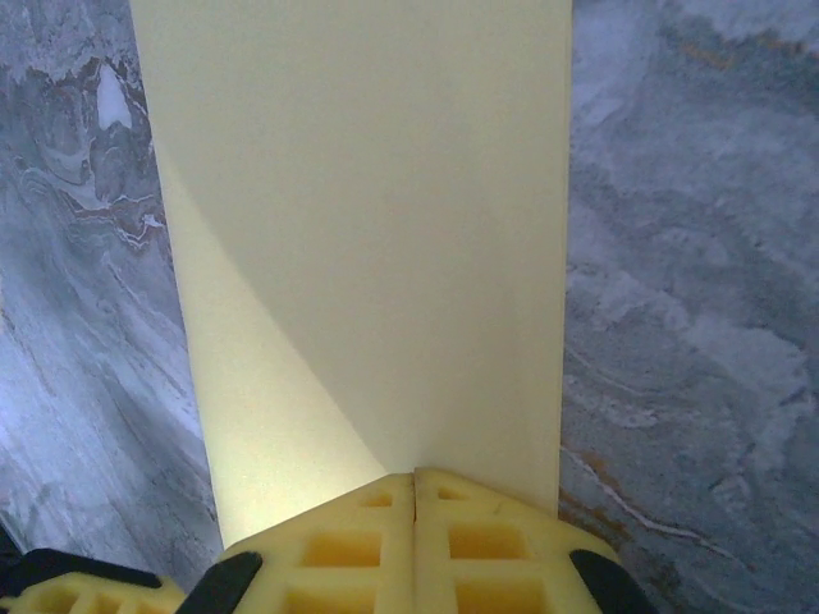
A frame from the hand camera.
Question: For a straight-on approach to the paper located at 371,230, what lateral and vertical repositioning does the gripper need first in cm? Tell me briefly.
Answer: It needs 0.8 centimeters left and 4.6 centimeters up.

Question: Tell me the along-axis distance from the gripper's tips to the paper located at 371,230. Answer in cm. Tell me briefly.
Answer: 1.6 centimeters along the approach axis.

